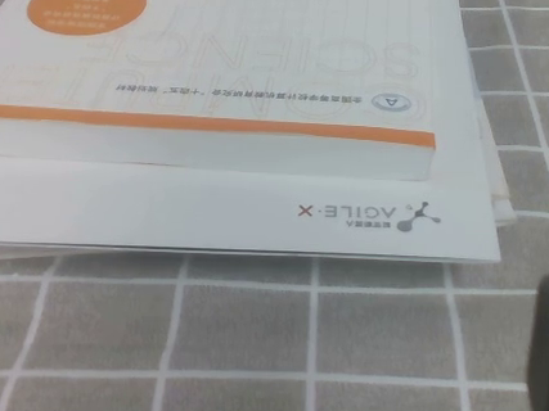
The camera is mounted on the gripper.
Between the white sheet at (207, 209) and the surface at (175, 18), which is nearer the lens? white sheet at (207, 209)
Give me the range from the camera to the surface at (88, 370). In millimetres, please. 263
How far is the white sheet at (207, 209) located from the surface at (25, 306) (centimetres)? 7
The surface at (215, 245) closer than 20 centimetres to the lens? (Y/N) N
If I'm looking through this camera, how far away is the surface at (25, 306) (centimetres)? 28
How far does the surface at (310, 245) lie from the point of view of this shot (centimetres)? 27
